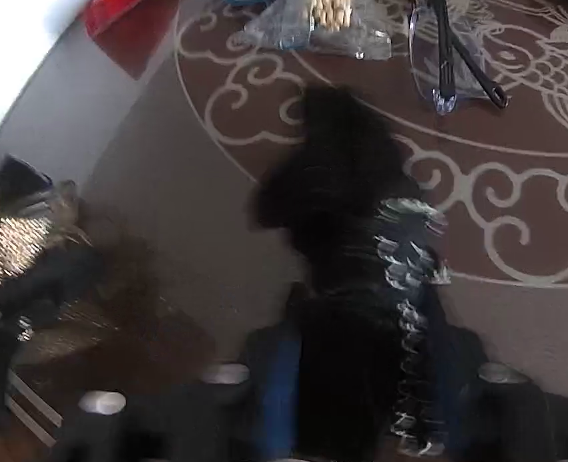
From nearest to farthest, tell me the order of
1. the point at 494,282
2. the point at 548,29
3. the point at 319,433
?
the point at 319,433, the point at 494,282, the point at 548,29

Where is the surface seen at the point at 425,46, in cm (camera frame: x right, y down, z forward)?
(5.7, -7.7, 15.1)

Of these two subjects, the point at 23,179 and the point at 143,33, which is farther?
the point at 143,33

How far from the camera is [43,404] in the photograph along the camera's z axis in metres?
0.151

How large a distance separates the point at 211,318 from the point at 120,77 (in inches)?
5.41

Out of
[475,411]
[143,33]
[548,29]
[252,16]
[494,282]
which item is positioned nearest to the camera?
[475,411]

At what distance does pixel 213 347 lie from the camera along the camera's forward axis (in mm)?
137

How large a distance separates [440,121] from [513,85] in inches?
1.42

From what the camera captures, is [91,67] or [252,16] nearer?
[252,16]

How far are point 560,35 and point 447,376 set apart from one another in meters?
0.157

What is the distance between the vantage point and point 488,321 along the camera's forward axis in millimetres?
115

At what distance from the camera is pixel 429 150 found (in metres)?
0.137

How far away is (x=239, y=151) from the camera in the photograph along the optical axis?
0.158 m

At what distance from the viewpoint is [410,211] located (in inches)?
4.20

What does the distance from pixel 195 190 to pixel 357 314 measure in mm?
88

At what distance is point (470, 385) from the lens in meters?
0.075

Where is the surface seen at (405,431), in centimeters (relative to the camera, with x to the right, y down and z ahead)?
(2.7, 4.9, 8.8)

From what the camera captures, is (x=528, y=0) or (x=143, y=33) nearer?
(x=528, y=0)

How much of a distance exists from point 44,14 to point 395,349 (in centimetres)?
25.6

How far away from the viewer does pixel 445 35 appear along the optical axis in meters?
0.127

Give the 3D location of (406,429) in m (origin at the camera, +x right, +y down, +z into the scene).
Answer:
(0.027, 0.049, 0.088)

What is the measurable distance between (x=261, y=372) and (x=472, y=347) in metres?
0.049

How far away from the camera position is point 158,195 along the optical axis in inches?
6.41
